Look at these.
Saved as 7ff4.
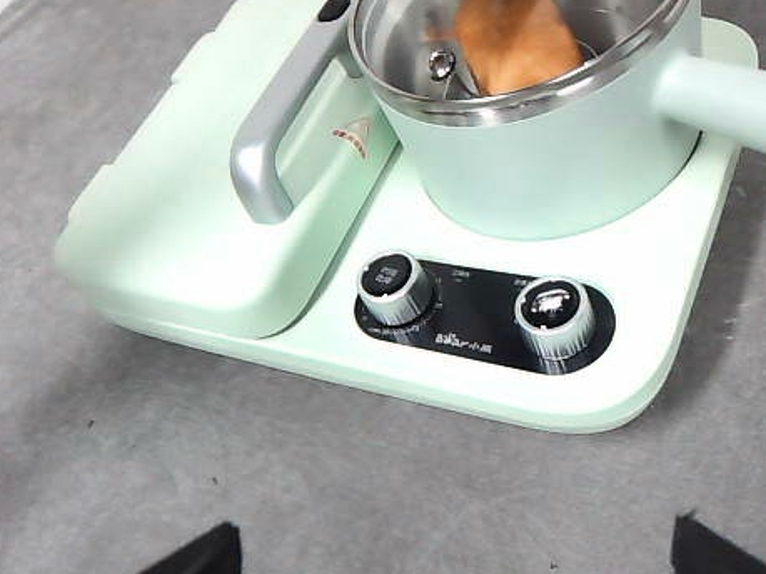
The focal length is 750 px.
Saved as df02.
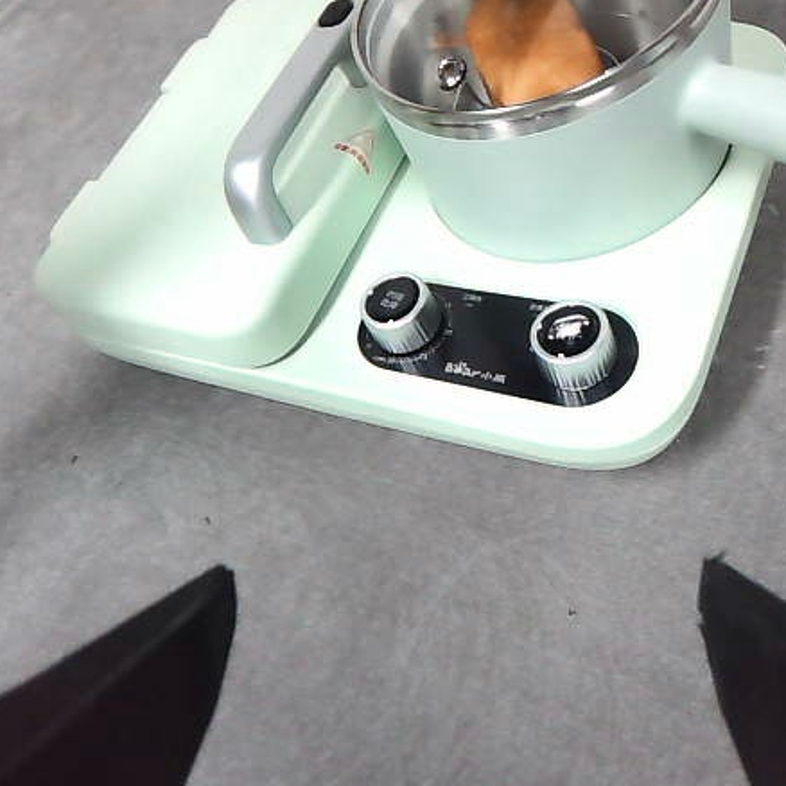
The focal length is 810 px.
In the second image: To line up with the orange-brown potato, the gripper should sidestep right.
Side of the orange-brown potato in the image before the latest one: right.
